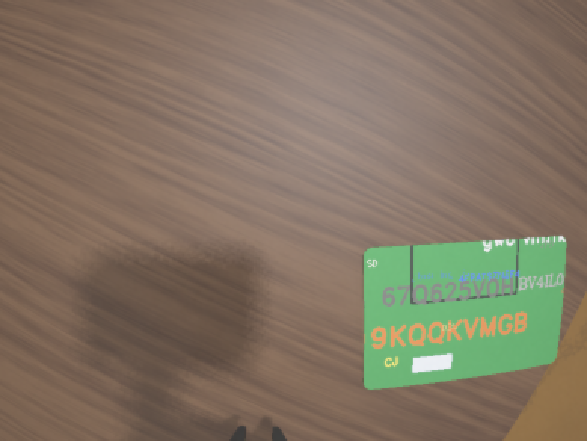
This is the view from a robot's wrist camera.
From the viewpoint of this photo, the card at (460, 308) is 15.7 cm away.
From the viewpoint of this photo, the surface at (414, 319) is 15.7 cm away.
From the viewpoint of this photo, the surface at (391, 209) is 15.4 cm away.
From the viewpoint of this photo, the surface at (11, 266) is 15.0 cm away.
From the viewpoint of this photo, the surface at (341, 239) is 15.4 cm away.
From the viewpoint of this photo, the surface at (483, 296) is 15.7 cm away.
